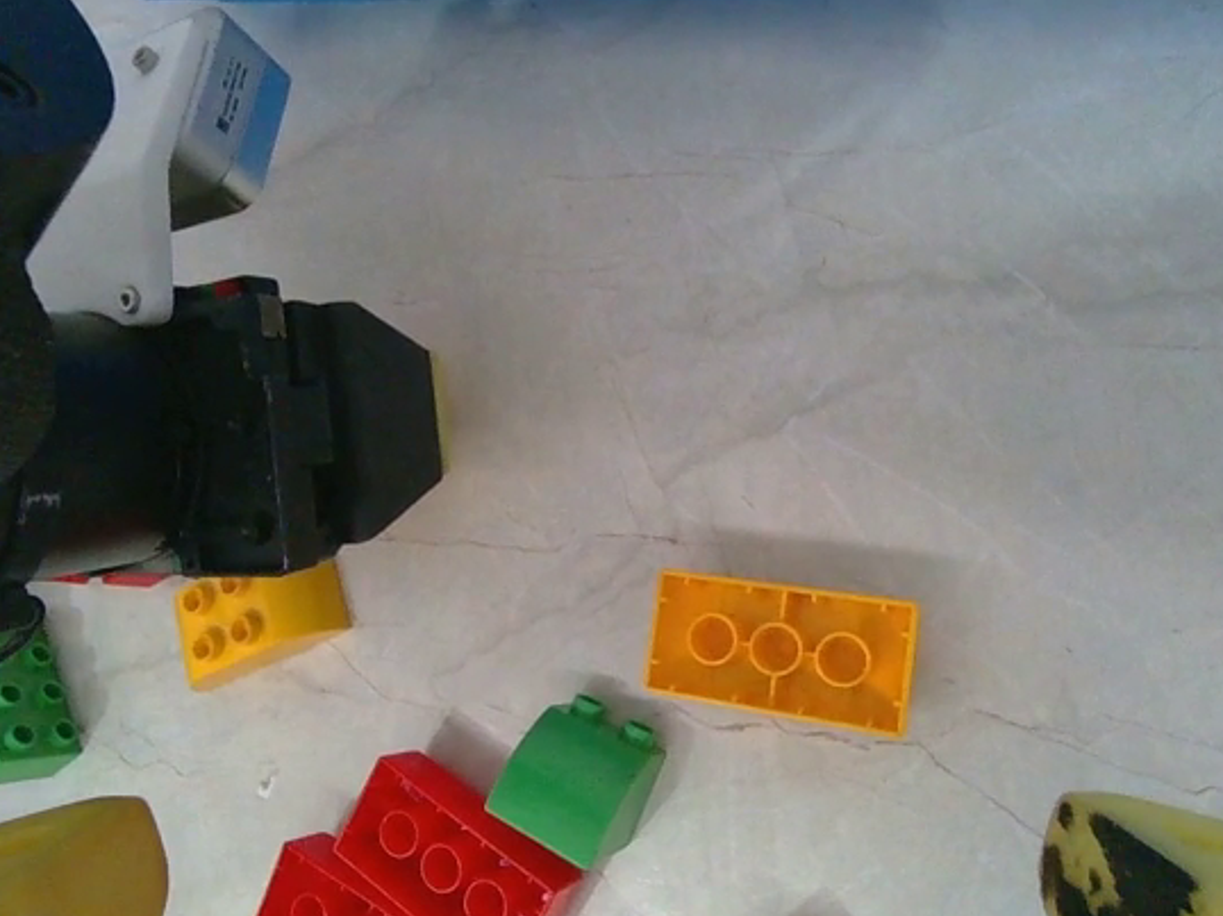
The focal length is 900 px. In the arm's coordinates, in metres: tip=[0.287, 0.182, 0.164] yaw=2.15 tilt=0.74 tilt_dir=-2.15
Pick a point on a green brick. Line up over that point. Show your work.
Green brick: at (576, 787)
Going straight down, the gripper lands at: (804, 754)
Gap right in the image: about -0.053 m
Gap up in the image: about -0.007 m
Image right, in the arm's axes = (cos(yaw), sin(yaw)) = (cos(2.15), sin(2.15)) = (-0.547, 0.837)
Image up, in the arm's axes = (-sin(yaw), cos(yaw)) = (-0.837, -0.547)
Move = gap right * image right + gap up * image up = -0.053 * (-0.547, 0.837) + (-0.007) * (-0.837, -0.547) = (0.035, -0.041) m
Target = tip + move = (0.287, 0.182) + (0.035, -0.041) = (0.322, 0.141) m
Distance to move = sqrt(0.035^2 + (-0.041)^2) = 0.054 m
Lined up to begin with (within 0.02 m)? 0.054 >= 0.02, so no
